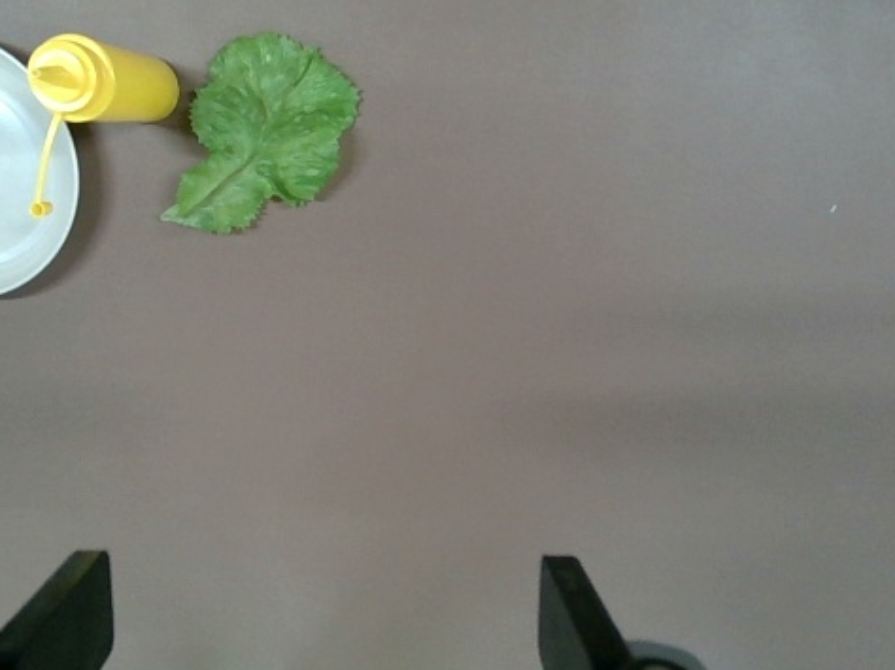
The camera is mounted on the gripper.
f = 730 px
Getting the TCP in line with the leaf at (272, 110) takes 63 mm left and 158 mm up.
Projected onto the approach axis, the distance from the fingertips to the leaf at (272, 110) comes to 384 mm.
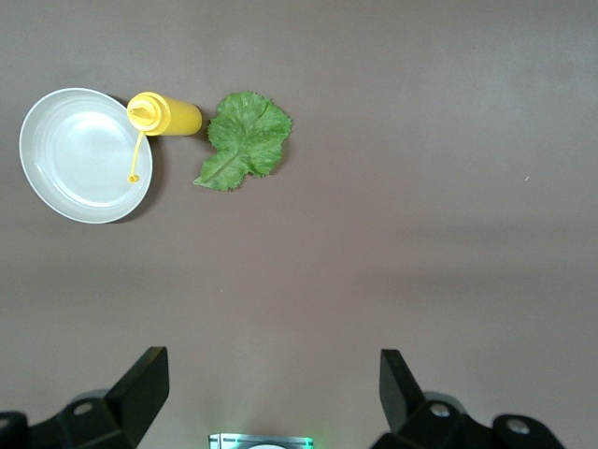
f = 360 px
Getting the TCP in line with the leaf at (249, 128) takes 60 mm left and 158 mm up.
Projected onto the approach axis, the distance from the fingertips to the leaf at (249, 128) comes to 382 mm.
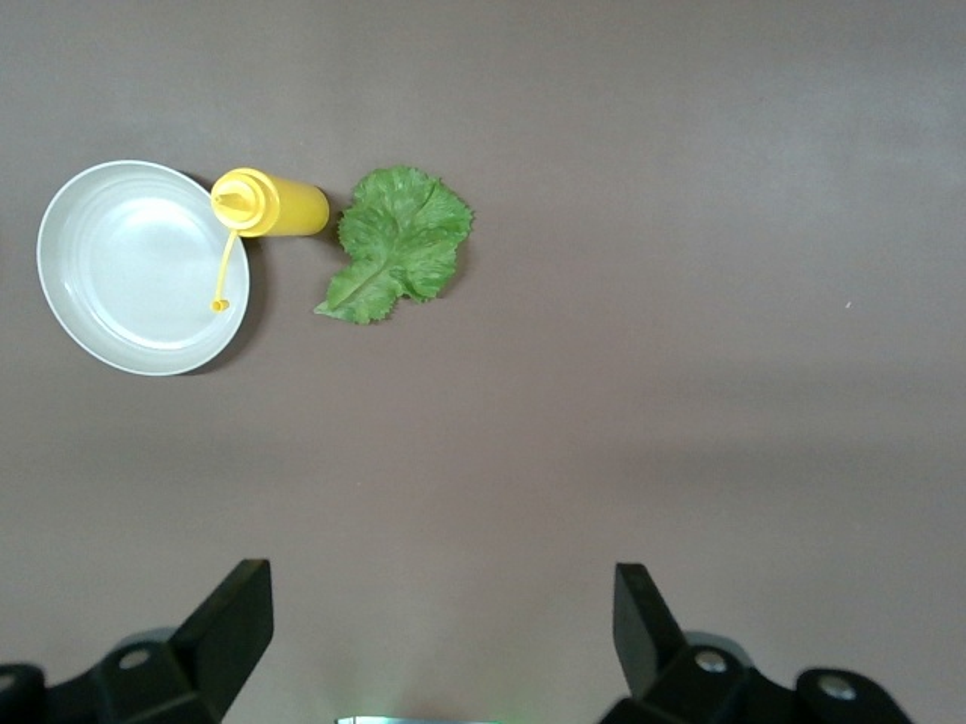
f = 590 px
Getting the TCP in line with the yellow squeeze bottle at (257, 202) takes 144 mm left and 142 mm up.
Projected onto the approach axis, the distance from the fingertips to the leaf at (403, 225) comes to 387 mm.
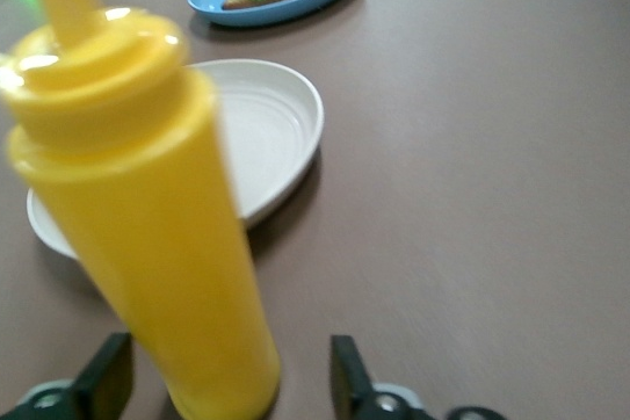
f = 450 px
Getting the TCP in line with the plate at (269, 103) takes 17 mm right and 102 mm up.
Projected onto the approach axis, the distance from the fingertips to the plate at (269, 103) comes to 173 mm.
